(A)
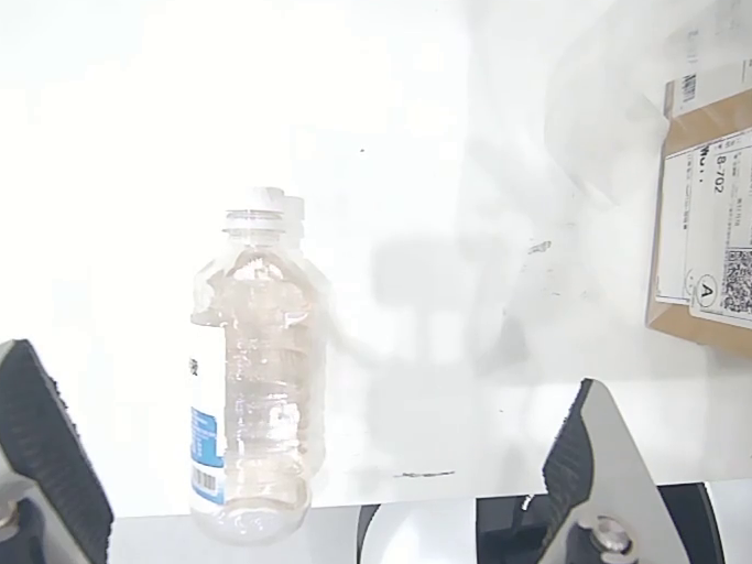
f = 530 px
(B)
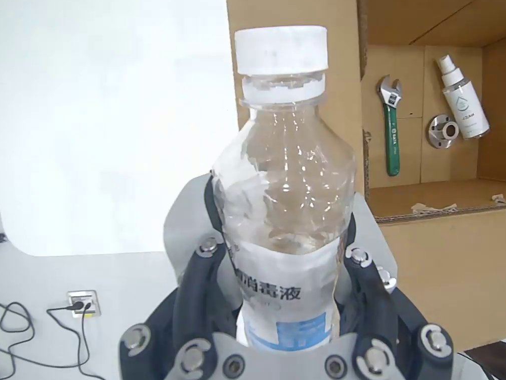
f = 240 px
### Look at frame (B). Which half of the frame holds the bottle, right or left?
Right

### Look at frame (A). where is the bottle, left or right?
Left

